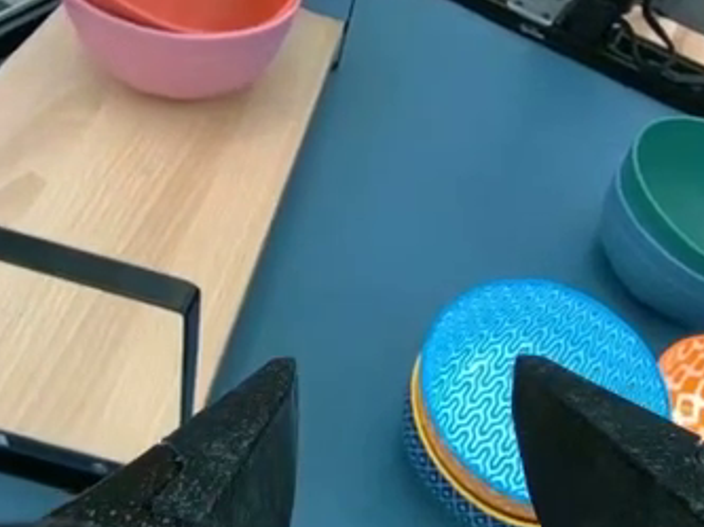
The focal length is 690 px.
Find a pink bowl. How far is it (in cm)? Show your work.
Position in the image: (176, 53)
Opposite edges: (69, 16), (275, 55)
Span in pixels = √((275 - 69)² + (55 - 16)²) = 210 px
True span ≈ 11.8 cm
Depth = focal length × true span / span in pixels = 690 × 11.8 / 210 = 38.8 cm
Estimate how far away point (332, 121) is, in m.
0.56
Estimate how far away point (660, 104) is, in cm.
72.4
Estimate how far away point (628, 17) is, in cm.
77.4
